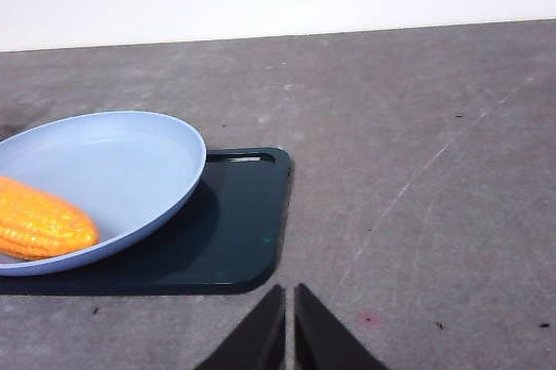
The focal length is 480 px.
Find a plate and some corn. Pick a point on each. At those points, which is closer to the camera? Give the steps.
Plate: at (120, 157), depth ≈ 41.9 cm
Corn: at (13, 215), depth ≈ 29.8 cm
Compare the depths: 29.8 < 41.9
Closer to the camera: corn
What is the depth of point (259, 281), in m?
0.291
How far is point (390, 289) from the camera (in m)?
0.280
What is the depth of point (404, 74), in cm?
54.8
